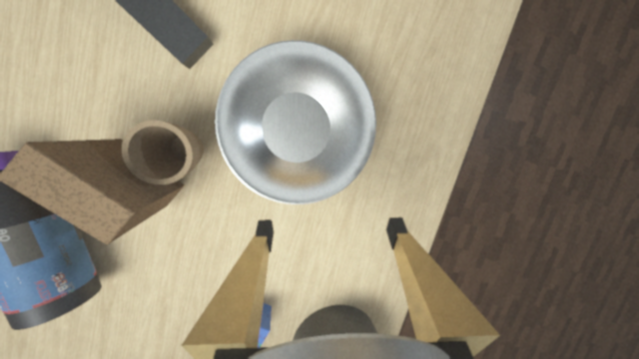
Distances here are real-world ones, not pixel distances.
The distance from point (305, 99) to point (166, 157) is 0.140m.
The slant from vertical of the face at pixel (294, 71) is 51 deg.
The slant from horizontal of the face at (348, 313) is 90 deg.
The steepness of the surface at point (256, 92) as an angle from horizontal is 37 deg.
